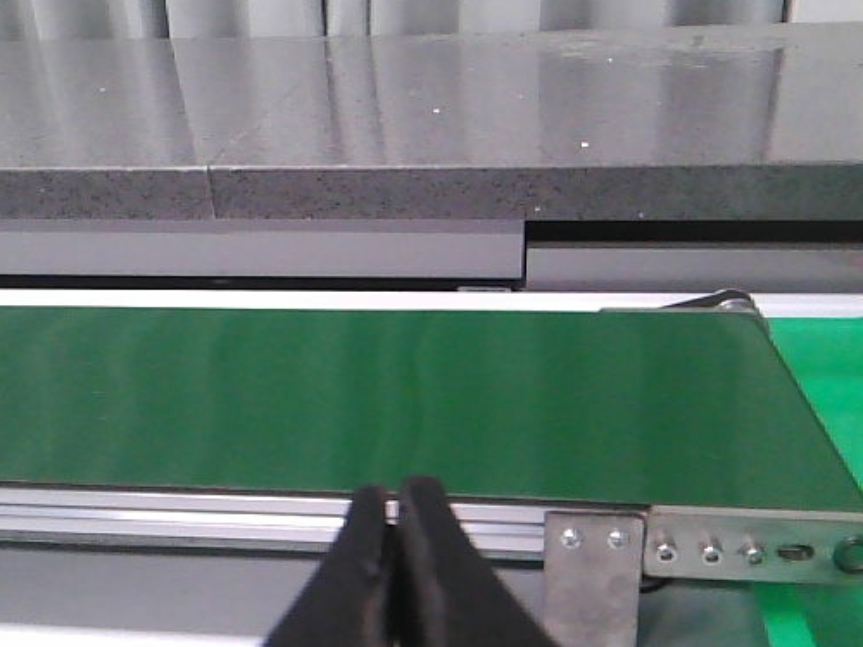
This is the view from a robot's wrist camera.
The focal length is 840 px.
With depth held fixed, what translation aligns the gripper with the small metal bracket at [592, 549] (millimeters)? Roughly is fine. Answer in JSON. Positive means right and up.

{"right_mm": 68, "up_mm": -108}

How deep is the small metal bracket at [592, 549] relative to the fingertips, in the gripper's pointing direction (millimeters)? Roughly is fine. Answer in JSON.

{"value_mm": 147}

